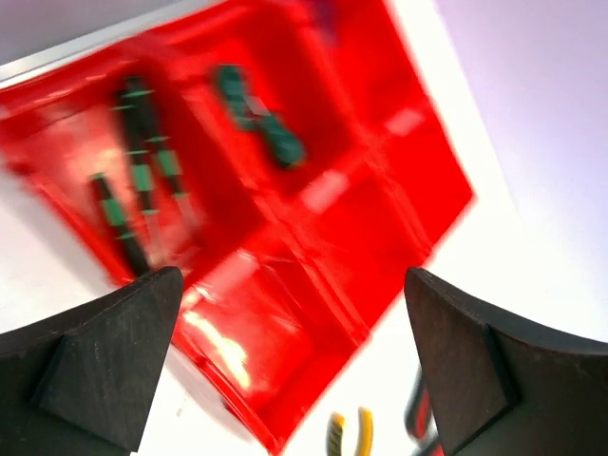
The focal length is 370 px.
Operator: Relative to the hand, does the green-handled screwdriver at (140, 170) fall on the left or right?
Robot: left
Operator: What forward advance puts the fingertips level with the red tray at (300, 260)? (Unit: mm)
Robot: approximately 93 millimetres
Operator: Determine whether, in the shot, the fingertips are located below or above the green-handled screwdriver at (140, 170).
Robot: below
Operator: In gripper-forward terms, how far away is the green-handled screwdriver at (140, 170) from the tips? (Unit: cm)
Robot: approximately 14.4 centimetres
